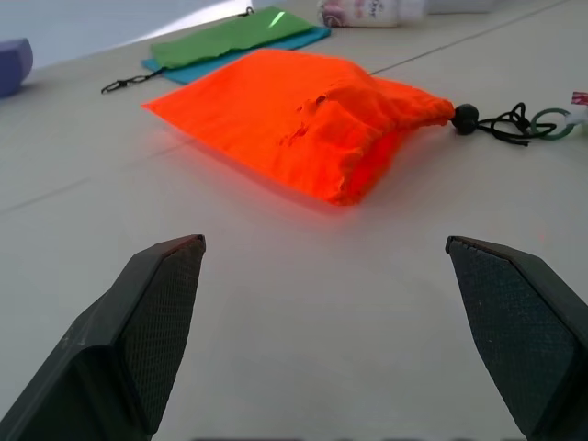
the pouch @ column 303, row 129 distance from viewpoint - 19.6 centimeters
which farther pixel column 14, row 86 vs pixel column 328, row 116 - pixel column 14, row 86
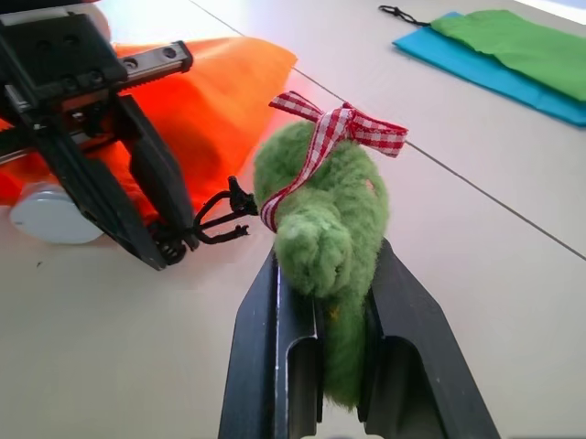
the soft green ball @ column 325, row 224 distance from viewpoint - 6.5 centimeters
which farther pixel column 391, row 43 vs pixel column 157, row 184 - pixel column 391, row 43
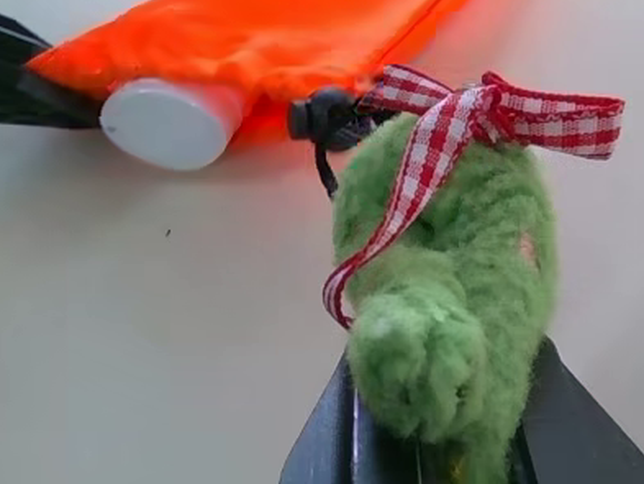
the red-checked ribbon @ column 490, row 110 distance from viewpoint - 8.5 centimeters
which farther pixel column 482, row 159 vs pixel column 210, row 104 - pixel column 210, row 104
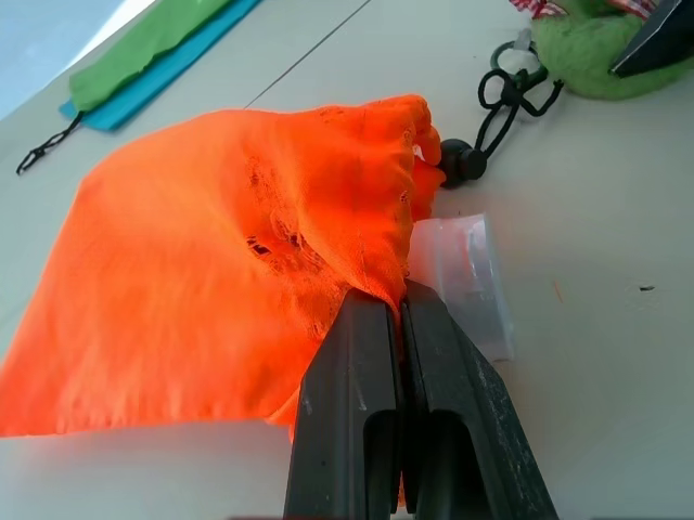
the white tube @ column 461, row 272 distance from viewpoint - 11.3 centimeters
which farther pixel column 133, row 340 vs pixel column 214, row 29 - pixel column 214, row 29
